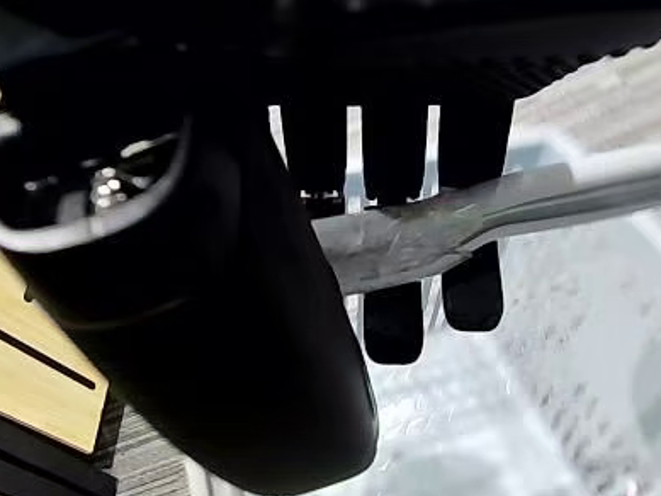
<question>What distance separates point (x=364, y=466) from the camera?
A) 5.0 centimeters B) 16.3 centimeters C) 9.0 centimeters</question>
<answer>C</answer>
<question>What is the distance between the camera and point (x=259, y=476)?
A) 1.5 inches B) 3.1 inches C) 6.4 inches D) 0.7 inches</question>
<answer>B</answer>
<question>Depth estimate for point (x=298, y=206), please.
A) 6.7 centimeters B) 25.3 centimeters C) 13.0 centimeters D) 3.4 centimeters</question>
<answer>A</answer>
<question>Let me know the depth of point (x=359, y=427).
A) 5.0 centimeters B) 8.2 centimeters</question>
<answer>B</answer>
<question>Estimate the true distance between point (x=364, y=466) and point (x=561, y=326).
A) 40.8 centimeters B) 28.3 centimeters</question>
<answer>B</answer>
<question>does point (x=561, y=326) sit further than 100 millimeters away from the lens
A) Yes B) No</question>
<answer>A</answer>
